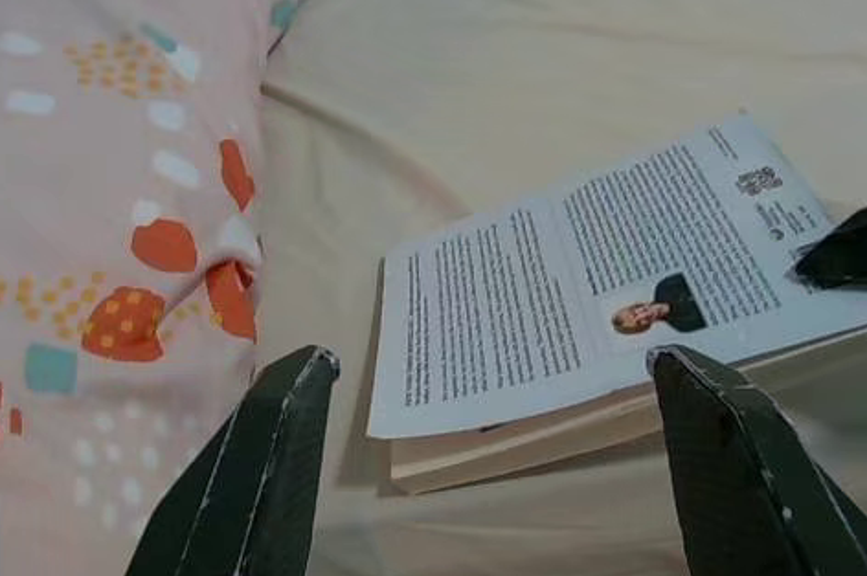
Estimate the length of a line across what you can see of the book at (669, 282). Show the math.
Real span ≈ 20.6 cm
Opposite edges: (373, 386), (833, 225)
Span in the image = √((833 − 373)² + (386 − 225)²) = 487 px
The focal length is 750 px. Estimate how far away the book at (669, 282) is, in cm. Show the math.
Distance = focal length × real span / span in the image = 750 × 20.6 / 487 = 31.7 cm
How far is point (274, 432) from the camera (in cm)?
8.4
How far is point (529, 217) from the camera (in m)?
0.39
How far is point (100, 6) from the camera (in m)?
0.41
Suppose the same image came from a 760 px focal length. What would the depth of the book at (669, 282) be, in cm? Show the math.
Distance = focal length × real span / span in the image = 760 × 20.6 / 487 = 32.1 cm
